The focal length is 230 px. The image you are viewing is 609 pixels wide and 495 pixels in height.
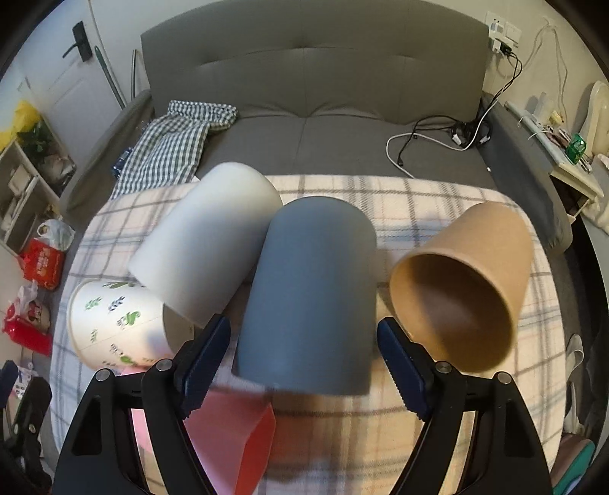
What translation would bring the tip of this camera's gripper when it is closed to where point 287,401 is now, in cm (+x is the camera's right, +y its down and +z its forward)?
(-1.2, 5.8, 0.3)

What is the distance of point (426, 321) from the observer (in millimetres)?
148

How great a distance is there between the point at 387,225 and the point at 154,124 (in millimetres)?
752

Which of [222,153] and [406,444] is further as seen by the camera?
[222,153]

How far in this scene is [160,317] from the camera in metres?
0.109

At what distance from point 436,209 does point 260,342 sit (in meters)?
0.199

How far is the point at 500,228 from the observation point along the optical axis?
9.8cm

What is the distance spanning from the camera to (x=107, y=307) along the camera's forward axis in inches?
4.05

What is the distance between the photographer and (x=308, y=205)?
12.1 centimetres

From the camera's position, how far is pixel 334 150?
0.546 meters

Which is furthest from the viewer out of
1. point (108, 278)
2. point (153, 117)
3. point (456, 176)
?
point (153, 117)

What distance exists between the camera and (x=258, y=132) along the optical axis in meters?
0.607

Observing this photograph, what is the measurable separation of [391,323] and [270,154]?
21.74 inches

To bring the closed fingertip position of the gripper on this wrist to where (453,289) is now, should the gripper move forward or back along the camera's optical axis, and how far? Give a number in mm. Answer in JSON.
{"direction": "forward", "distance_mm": 28}

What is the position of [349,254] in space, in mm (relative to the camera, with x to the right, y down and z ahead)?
(21, -1, 107)

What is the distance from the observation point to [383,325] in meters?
0.099

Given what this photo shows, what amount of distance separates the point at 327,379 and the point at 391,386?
84 mm

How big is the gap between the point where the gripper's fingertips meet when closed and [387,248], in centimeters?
9.5

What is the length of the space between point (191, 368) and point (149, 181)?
2.086 feet

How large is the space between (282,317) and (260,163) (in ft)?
1.720

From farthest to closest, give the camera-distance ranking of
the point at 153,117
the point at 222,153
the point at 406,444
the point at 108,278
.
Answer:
the point at 153,117, the point at 222,153, the point at 108,278, the point at 406,444

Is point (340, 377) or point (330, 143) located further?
point (330, 143)

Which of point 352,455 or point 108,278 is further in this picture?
point 108,278

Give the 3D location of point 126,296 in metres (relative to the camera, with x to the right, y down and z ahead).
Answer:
(-0.109, 0.025, 0.111)

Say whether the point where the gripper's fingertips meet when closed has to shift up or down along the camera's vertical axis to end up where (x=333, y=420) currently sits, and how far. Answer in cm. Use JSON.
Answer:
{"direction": "down", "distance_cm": 7.0}

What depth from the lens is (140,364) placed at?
10.9 centimetres

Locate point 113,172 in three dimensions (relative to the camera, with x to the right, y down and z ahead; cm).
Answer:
(-62.5, -27.4, 54.4)
